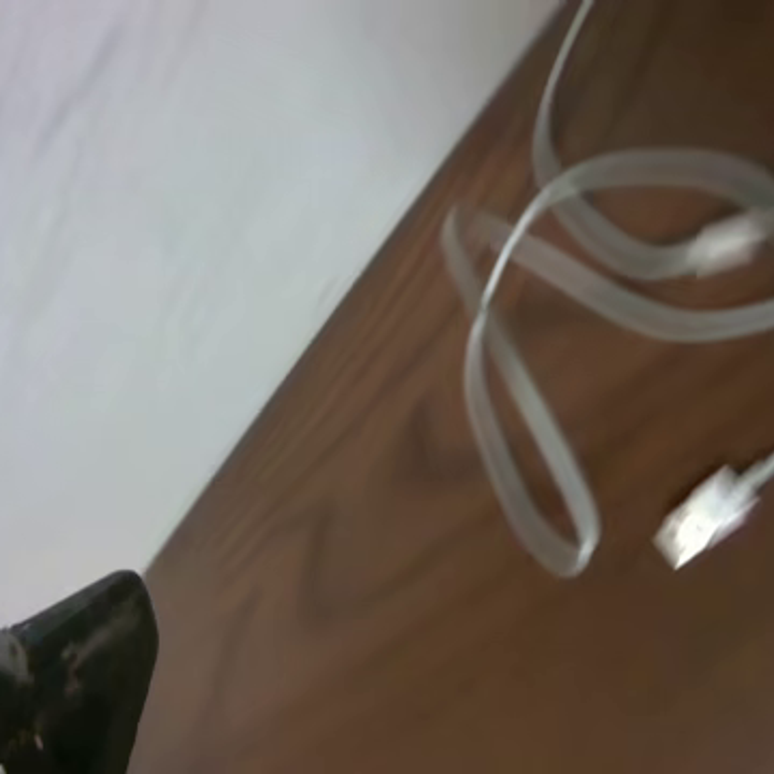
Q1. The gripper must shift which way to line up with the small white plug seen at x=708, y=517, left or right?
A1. right

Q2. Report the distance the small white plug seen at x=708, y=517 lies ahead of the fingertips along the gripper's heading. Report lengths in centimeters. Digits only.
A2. 10.0

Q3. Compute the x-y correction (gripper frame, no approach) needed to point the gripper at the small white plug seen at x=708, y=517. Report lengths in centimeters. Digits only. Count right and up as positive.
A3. (6.6, -5.0)

